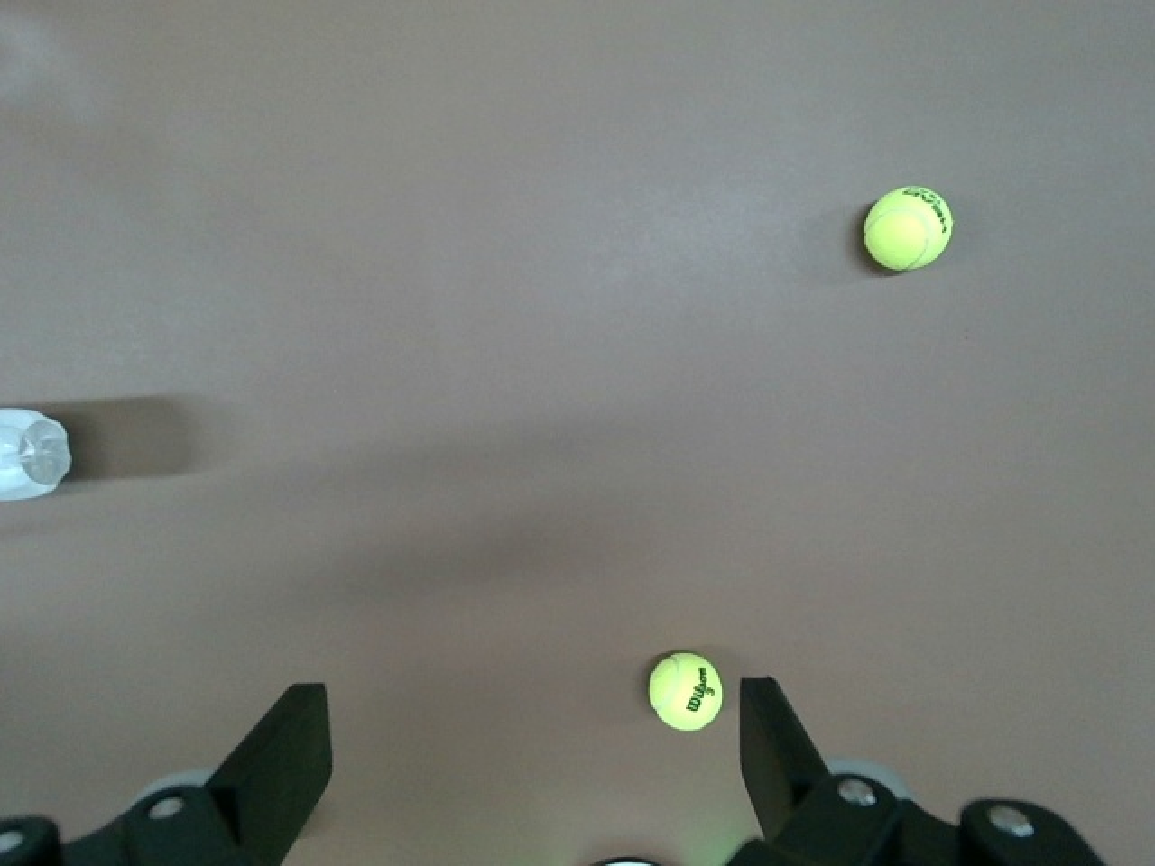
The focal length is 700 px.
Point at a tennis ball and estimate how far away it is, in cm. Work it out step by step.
Position in the image: (908, 226)
Edge pixels: (865, 228), (951, 228)
Size in pixels = 951 - 865 = 86 px
Real size: about 6.7 cm
Distance from the camera = focal length * real size / size in pixels = 700 * 6.7 / 86 = 54.5 cm
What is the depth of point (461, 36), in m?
0.598
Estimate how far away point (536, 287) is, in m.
0.631
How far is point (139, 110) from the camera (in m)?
0.617
